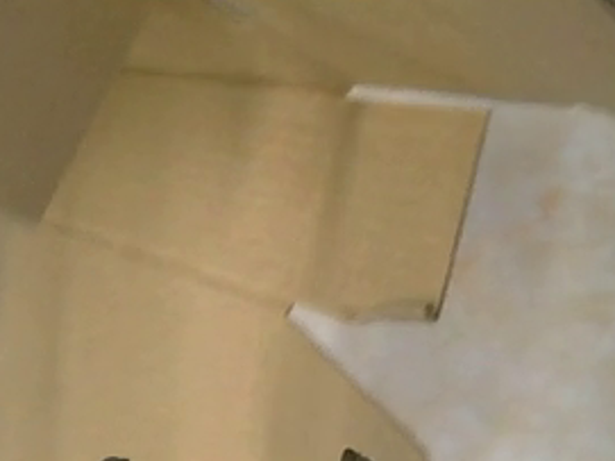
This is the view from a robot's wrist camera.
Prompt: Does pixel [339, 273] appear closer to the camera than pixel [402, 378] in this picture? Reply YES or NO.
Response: YES

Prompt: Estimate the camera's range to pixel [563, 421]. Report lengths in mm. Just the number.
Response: 360

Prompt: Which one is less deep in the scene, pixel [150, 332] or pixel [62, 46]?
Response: pixel [62, 46]

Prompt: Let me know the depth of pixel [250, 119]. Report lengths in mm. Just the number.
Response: 213

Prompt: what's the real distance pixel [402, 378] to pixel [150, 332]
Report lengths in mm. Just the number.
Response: 198

